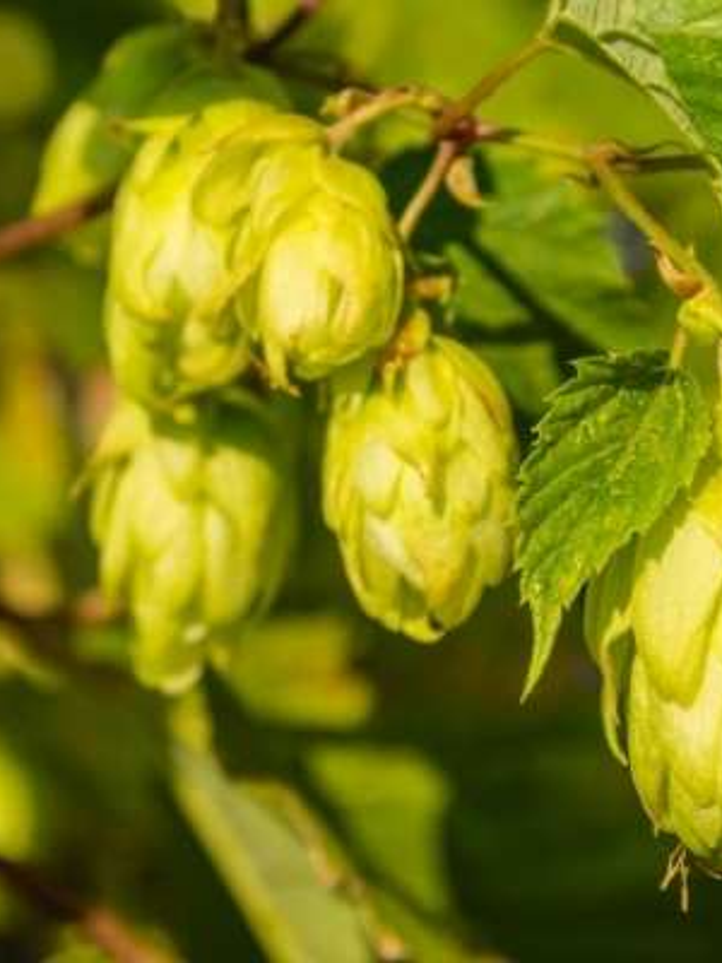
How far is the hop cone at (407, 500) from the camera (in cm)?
62.5
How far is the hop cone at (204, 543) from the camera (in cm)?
66.2
